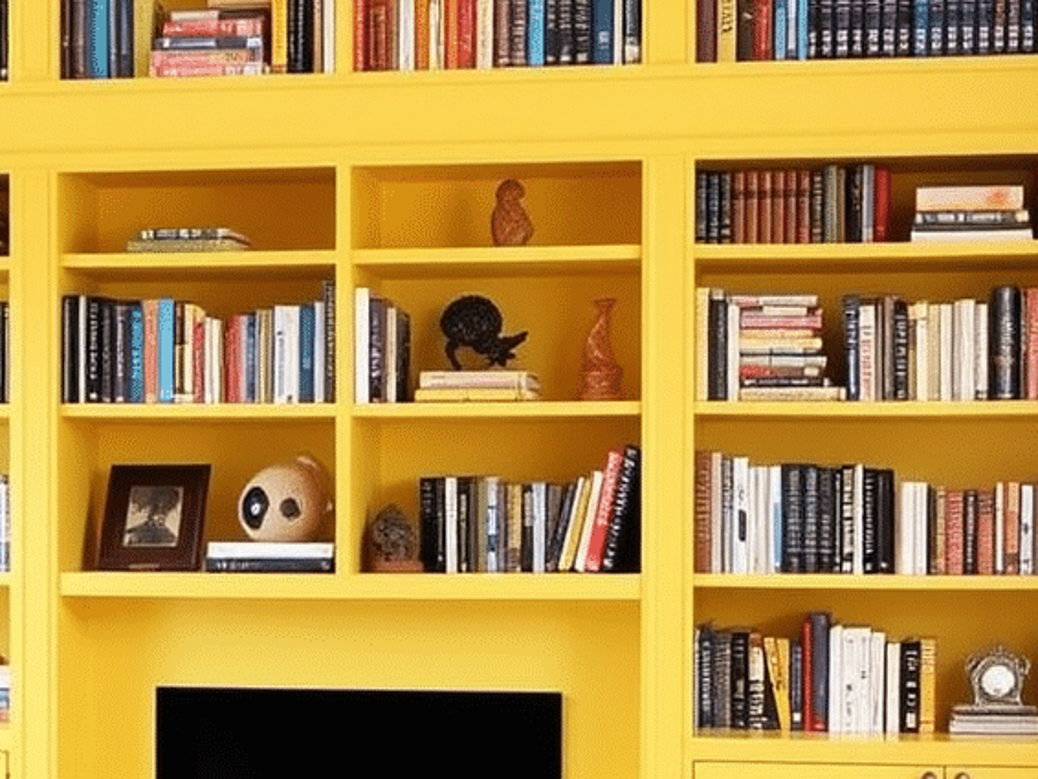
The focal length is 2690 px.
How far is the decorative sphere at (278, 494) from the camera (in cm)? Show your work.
Endpoints: (237, 501), (332, 501)
Real size ≈ 20.7 cm
Size in the image = 332 - 237 = 95 px
Distance from the camera = focal length · real size / size in the image = 2690 · 20.7 / 95 = 586.1 cm
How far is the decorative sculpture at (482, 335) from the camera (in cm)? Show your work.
Endpoints: (440, 331), (525, 331)
Real size ≈ 18.2 cm
Size in the image = 525 - 440 = 85 px
Distance from the camera = focal length · real size / size in the image = 2690 · 18.2 / 85 = 576.0 cm
